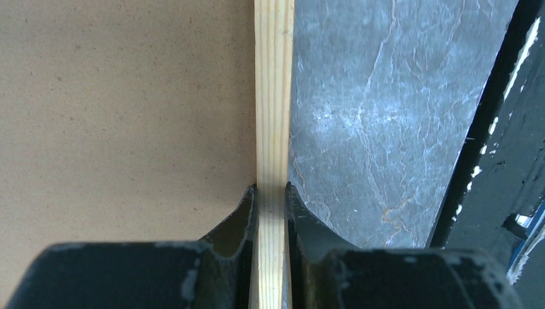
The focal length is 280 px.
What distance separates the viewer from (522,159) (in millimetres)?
188

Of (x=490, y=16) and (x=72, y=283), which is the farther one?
(x=490, y=16)

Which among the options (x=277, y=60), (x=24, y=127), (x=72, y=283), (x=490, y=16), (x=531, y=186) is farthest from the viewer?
(x=531, y=186)

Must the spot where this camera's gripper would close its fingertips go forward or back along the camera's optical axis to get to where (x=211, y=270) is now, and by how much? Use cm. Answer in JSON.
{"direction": "back", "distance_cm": 11.3}

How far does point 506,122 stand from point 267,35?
0.17 metres

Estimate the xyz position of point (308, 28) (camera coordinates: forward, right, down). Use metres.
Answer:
(0.151, 0.017, -0.070)

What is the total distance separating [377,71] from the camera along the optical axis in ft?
0.53

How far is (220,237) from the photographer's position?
0.08 meters

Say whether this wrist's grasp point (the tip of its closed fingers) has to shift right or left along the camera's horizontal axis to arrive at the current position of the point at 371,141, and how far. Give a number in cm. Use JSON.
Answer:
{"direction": "right", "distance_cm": 6.4}

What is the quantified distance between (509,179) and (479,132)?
0.155 feet

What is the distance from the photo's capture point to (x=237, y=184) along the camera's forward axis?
19.8cm

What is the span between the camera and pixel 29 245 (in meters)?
0.22

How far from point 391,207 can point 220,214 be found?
0.421 ft

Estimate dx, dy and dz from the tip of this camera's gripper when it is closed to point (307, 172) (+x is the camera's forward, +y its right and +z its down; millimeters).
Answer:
(44, 23, -7)

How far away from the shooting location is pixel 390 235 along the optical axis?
0.723 ft

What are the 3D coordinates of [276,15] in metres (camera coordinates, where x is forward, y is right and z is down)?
(0.110, 0.000, -0.055)

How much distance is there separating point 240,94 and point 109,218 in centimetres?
14.2

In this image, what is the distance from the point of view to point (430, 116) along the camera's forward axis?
175 millimetres

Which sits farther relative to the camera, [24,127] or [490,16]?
[24,127]

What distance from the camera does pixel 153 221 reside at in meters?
0.21

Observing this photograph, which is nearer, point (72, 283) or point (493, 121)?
point (72, 283)

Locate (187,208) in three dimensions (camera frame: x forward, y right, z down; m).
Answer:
(0.208, -0.067, 0.040)

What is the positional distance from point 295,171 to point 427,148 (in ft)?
0.29

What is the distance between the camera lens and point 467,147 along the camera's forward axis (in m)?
0.19

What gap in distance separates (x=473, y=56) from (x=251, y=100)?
0.429 feet

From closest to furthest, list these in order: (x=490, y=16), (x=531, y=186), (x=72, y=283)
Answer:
(x=72, y=283), (x=490, y=16), (x=531, y=186)

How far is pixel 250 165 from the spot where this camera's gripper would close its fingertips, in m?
0.04
